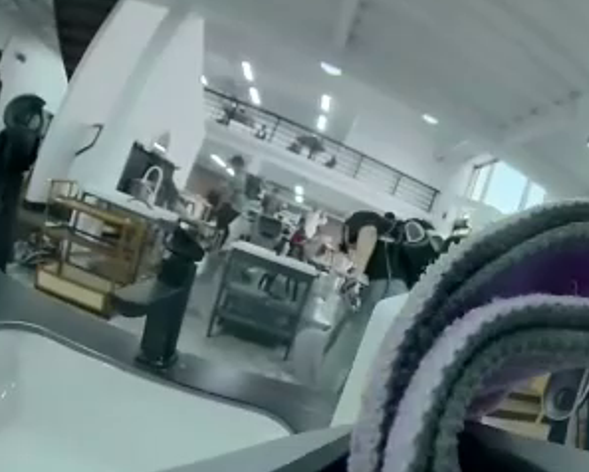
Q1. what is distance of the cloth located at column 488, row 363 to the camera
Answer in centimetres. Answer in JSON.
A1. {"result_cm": 5.8}

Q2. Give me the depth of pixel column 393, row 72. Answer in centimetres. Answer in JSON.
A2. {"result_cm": 271.3}

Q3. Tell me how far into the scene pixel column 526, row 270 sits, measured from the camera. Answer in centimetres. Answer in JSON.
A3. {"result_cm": 5.9}

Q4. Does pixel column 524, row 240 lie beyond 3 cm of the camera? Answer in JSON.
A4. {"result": true}

